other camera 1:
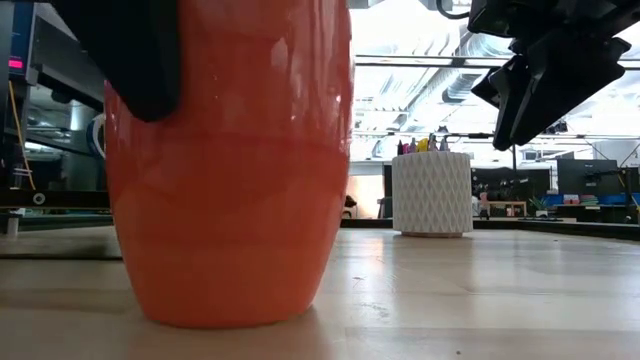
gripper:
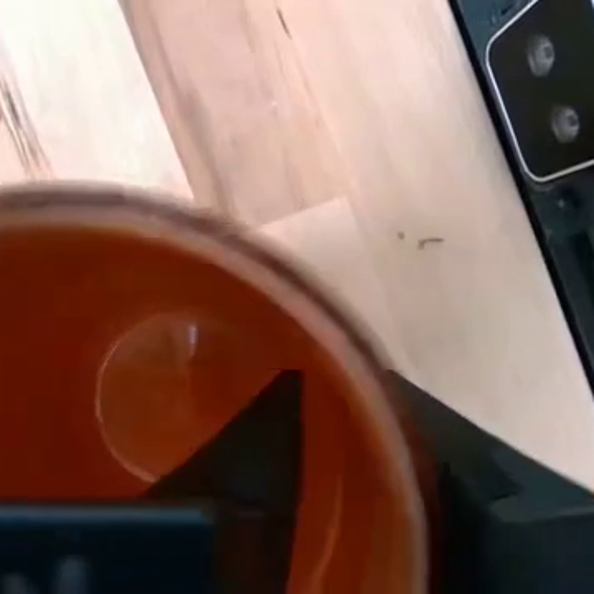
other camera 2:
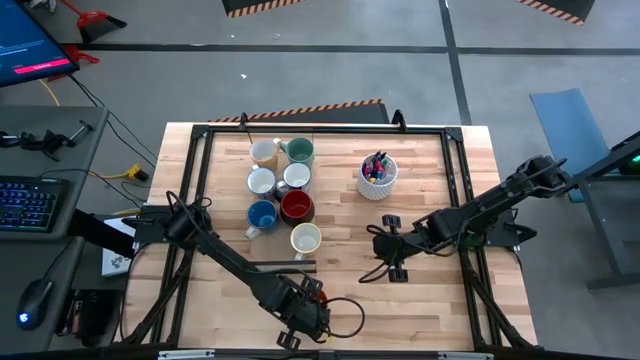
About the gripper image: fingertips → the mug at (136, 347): 2.7 inches
